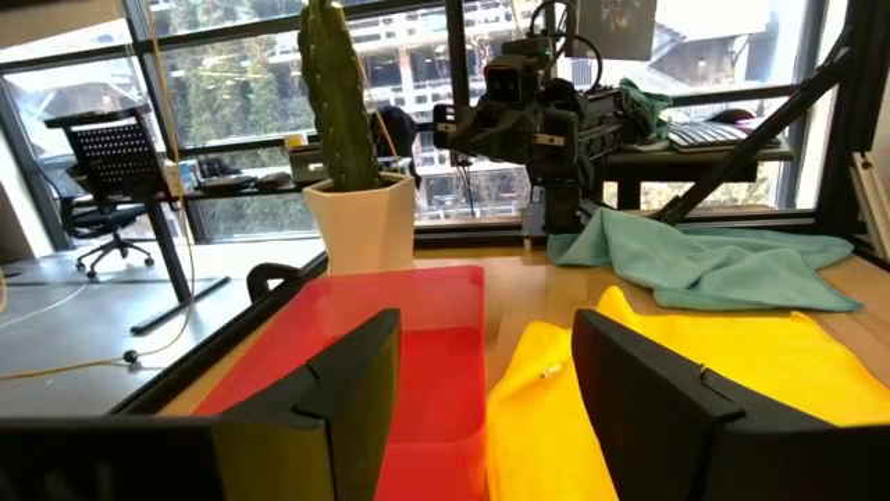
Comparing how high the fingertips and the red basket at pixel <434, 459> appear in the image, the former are higher.
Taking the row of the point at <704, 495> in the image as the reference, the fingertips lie above it.
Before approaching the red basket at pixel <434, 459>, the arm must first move 19 millimeters left and 143 millimeters down.
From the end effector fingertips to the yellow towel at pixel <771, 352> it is 389 millimeters.
